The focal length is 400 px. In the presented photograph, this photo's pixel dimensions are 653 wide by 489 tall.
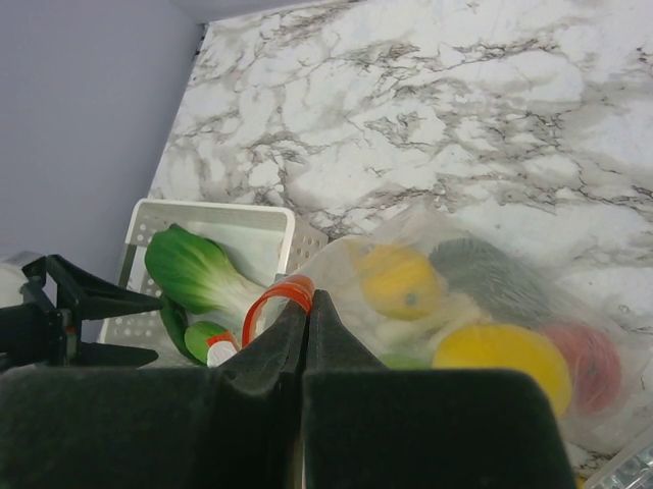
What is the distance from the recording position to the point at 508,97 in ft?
1.253

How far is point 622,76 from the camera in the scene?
33.2 cm

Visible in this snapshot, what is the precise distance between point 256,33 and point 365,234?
1.332 feet

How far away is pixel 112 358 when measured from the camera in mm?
418

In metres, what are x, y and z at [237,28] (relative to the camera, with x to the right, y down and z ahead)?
(-0.153, -0.364, 0.660)

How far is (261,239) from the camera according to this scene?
522 millimetres

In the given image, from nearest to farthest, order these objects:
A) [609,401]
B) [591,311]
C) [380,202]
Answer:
[609,401]
[591,311]
[380,202]

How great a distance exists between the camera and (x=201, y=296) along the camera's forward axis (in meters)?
0.476

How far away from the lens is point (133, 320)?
1.874 feet

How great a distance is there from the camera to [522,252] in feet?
1.138

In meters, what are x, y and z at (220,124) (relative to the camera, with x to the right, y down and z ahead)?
(-0.170, -0.191, 0.625)

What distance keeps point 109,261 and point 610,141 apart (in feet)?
2.504

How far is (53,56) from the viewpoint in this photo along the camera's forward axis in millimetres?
595

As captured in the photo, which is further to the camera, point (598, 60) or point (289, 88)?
point (289, 88)

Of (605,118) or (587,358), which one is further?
(605,118)

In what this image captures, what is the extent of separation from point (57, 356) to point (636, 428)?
0.467 meters

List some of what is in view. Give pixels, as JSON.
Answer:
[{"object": "orange-red zipper", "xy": [267, 306]}]
